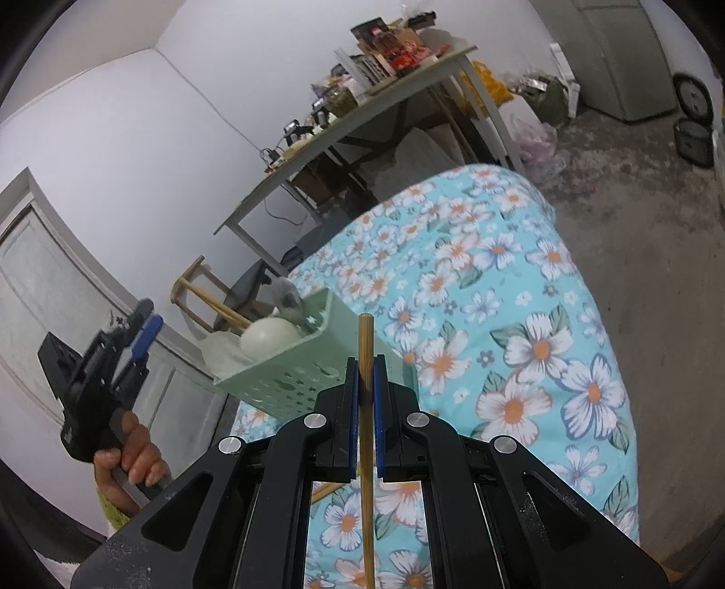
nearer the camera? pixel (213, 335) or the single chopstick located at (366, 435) The single chopstick located at (366, 435)
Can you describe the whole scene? A black gripper holds a wooden stick over a table covered in light blue fabric with large flowers, where a pale green container holds several utensils. On the left, a hand grips a second black device. Behind them are a cluttered grey table against a white wall, a pale door and a bare grey floor.
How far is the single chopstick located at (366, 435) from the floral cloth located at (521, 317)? 0.208 m
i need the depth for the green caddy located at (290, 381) 0.249 m
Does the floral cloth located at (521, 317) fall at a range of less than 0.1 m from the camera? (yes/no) No
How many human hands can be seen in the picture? There is one human hand visible.
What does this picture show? It shows a gripper holding a thin wooden stick above a flower-patterned surface, with a pale green container of utensils nearby and a person's hand holding another black device.
